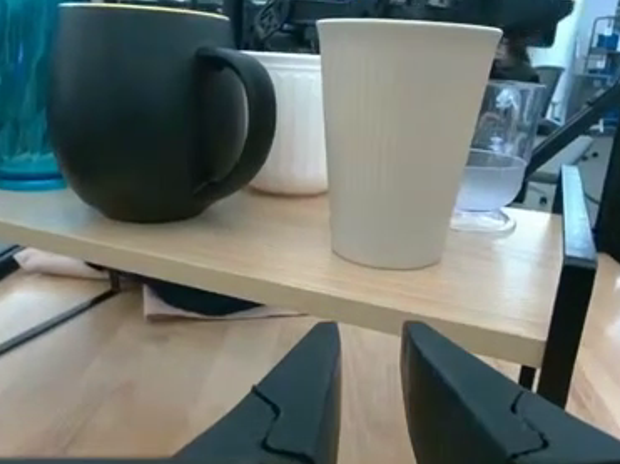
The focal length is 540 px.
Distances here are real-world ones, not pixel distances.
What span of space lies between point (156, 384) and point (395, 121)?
291 millimetres

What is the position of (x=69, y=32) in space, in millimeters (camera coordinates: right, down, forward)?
(-114, -94, 261)

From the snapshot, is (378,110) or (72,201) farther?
(72,201)

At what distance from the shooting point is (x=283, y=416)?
66 mm

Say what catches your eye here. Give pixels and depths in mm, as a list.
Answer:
- beige cup (410,141): 227 mm

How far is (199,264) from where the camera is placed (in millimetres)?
249

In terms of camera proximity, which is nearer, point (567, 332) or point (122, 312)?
point (567, 332)

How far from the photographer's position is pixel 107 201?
0.942 feet

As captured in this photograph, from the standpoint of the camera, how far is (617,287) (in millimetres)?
645

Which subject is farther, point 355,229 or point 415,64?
point 355,229

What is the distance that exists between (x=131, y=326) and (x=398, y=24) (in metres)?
0.384

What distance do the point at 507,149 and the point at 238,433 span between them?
30.2cm

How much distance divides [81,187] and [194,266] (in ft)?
0.285

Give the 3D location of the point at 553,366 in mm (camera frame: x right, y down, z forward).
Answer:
(88, 48, 190)

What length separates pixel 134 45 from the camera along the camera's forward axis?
0.254 m

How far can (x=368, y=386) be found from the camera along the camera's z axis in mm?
420

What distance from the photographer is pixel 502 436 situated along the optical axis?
0.061 m

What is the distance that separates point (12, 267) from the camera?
0.596 meters
